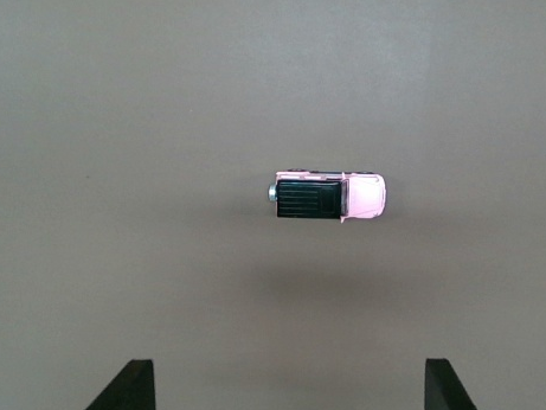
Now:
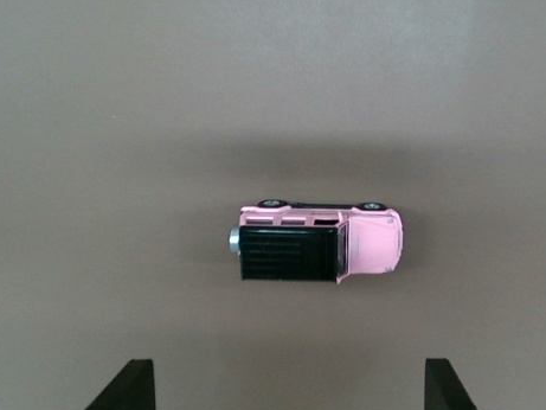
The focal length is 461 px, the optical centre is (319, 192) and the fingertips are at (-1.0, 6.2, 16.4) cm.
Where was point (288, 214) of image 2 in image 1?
[308, 175]
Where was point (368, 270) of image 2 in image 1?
[362, 215]
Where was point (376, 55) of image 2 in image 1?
[367, 72]
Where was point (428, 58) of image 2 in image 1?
[402, 74]
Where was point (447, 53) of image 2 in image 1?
[415, 71]
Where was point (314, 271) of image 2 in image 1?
[326, 212]
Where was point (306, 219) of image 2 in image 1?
[320, 178]
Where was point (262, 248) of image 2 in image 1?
[291, 194]
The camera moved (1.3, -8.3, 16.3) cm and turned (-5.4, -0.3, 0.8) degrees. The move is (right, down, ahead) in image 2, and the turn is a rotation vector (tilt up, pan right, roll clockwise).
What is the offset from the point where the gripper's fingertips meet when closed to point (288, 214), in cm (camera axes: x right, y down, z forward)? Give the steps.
In image 1: (308, 175)
Lens distortion: small
With the camera's turn undone = (308, 175) rotated by (5.4, 0.3, -0.8) degrees = (310, 131)
Parallax in y = 131 - 214 = -83 px
Pixels from centre = 131 - 192 = -61 px
Depth = (focal length · move down - pixels from centre · move ahead) / parallax = (461 · (-8.3) - (-61) · 16.3) / (-83) = (-3826.3 - (-994.3)) / (-83) = -2832 / (-83) = 34.1 cm
Right of the camera = (x - centre x) · depth / focal length = (288 - 319) · 34.1 / 461 = -2.3 cm
Down from the camera = (y - centre y) · depth / focal length = (214 - 192) · 34.1 / 461 = 1.6 cm
Offset = (right, down, depth) - fingertips = (-2.3, 1.6, 34.1) - (-1.0, 6.2, 16.4) = (-1.3, -4.6, 17.7) cm
Would closing now pinch that exact spot? no
